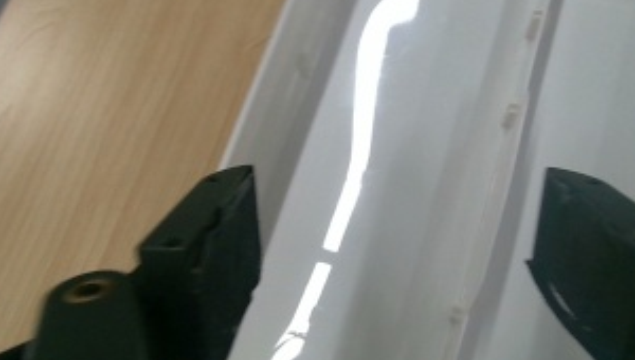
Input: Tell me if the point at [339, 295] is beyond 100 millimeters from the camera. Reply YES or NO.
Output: YES
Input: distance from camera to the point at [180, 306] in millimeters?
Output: 79 millimeters
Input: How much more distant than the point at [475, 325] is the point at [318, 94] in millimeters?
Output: 53 millimeters
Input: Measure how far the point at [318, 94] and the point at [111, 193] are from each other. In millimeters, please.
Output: 152 millimeters
